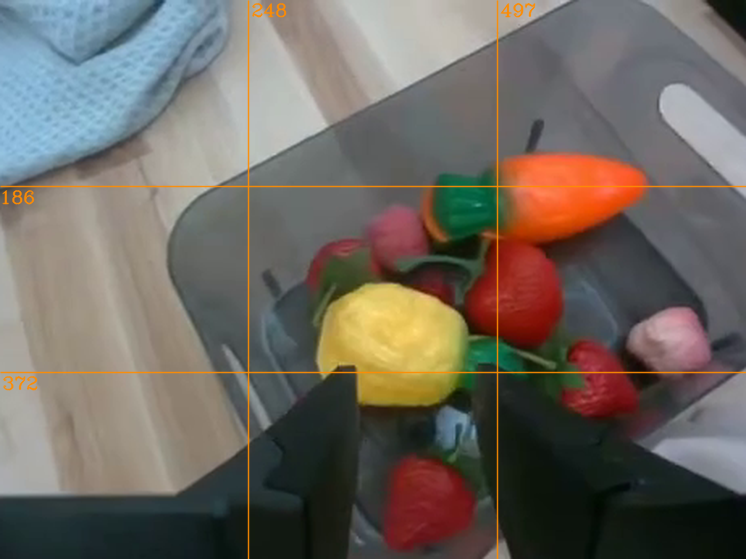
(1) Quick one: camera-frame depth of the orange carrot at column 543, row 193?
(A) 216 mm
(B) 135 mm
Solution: (A) 216 mm
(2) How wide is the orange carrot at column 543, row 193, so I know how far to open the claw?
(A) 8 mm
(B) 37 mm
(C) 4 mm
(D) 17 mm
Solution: (B) 37 mm
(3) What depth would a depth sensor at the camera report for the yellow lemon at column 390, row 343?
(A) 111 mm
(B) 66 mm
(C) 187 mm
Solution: (C) 187 mm
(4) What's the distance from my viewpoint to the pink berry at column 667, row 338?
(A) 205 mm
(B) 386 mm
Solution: (A) 205 mm
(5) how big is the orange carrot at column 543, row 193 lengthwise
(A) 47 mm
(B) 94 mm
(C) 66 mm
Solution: (B) 94 mm
